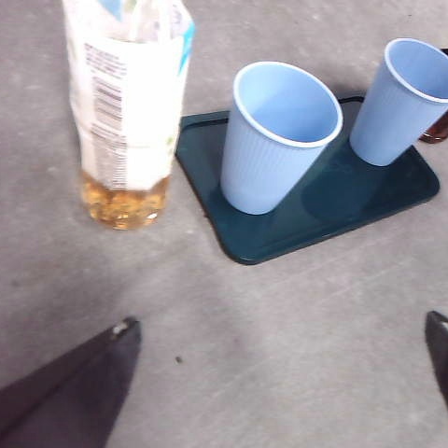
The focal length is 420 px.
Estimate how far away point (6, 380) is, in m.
0.26
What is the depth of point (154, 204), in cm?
32.7
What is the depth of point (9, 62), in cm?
38.4
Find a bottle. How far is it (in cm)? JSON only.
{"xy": [129, 46], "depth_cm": 19.9}
